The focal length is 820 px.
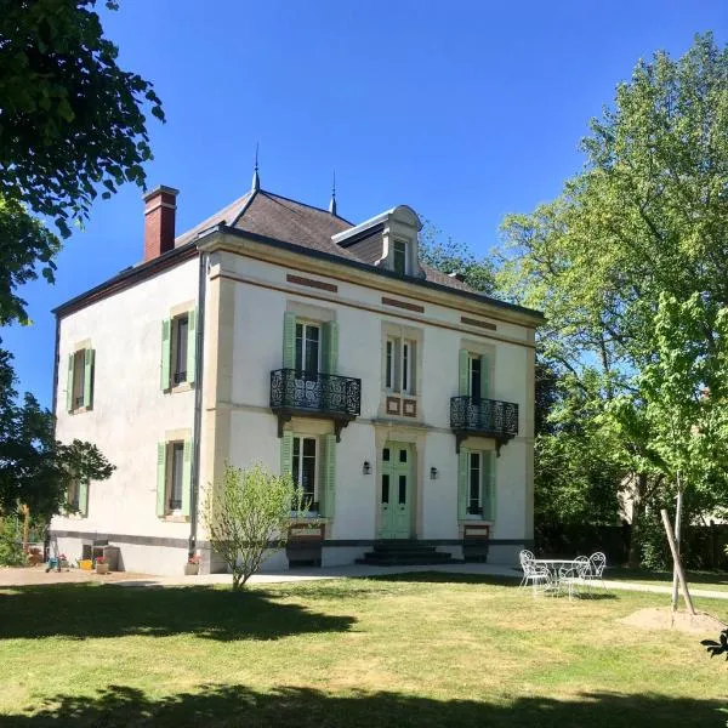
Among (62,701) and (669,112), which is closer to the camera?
(62,701)

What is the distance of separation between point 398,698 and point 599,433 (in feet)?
55.5

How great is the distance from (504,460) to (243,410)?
361 inches

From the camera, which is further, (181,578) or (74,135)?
(181,578)

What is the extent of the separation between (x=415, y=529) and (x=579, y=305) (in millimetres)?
8318

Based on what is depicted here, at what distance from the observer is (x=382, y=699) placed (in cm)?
680

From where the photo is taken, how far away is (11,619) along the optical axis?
10500mm

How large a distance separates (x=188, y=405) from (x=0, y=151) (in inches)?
546

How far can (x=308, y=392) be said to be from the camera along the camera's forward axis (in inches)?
753

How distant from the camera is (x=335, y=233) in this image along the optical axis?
23.7 metres

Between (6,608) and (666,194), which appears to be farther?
(666,194)

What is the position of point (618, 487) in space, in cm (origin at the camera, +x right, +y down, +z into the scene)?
(821, 398, 2658)

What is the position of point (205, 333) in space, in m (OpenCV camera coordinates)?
(-3.56, -0.70, 18.52)

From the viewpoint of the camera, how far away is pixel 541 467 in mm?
27828

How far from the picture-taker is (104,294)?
22938 millimetres

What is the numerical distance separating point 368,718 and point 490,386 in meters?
18.4

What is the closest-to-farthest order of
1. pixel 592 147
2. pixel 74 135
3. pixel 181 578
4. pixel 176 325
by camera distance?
pixel 74 135 → pixel 181 578 → pixel 176 325 → pixel 592 147

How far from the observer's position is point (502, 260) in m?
31.2

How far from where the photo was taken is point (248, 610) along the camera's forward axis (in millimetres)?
11281

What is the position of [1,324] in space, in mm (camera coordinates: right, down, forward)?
(-5053, -550, 11484)

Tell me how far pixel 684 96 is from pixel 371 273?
10528mm

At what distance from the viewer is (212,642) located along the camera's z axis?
8.97m

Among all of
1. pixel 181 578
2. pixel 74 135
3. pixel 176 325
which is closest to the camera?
pixel 74 135
